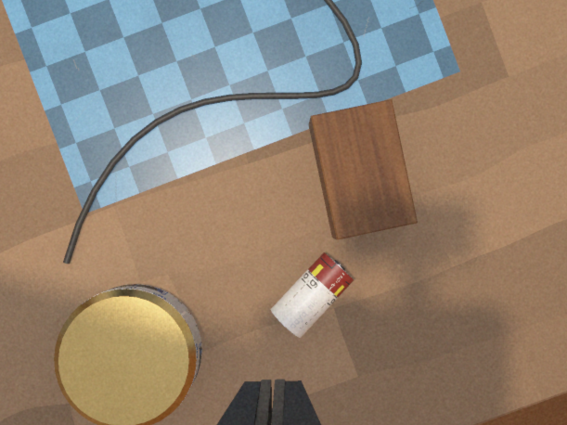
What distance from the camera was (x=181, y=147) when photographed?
16.77 inches

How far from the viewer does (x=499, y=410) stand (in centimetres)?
42.6

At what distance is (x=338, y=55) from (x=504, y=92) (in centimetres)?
11.2

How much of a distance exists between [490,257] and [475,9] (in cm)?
16.3

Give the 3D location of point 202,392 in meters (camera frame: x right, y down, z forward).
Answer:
(-0.052, 0.116, 0.426)

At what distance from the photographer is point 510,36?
426 mm

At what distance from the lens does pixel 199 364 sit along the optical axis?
1.347 ft

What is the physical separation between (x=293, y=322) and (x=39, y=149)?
7.78 inches

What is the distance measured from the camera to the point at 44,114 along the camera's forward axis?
426 mm

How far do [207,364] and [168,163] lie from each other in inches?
5.21

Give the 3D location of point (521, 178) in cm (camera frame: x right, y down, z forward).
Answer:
(15.7, -2.2, 42.6)

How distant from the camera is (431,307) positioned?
426 mm

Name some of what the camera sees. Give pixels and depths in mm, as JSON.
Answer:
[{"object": "battery", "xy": [312, 295], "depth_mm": 400}, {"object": "can", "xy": [128, 356], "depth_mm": 391}, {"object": "block", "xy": [362, 170], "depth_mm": 385}]

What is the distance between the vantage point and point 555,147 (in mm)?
426

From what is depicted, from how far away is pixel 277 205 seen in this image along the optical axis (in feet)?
1.398
